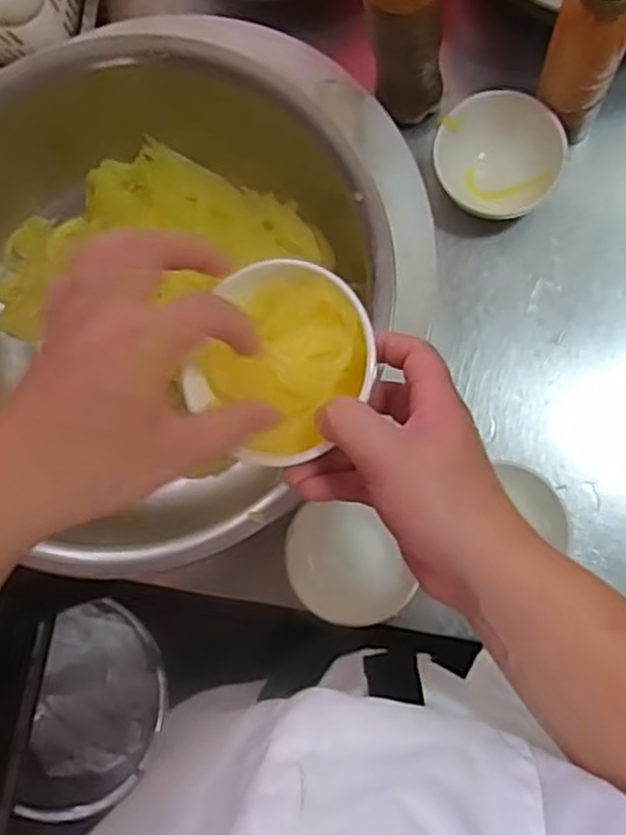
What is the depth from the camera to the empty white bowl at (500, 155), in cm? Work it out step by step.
Opposite edges: (432, 152), (567, 152)
Actual size across the line of sight ≈ 11.8 cm
Apparent size = 567 − 432 = 135 px
Focal length ≈ 770 px
Depth = focal length × actual size / apparent size = 770 × 11.8 / 135 = 67.3 cm
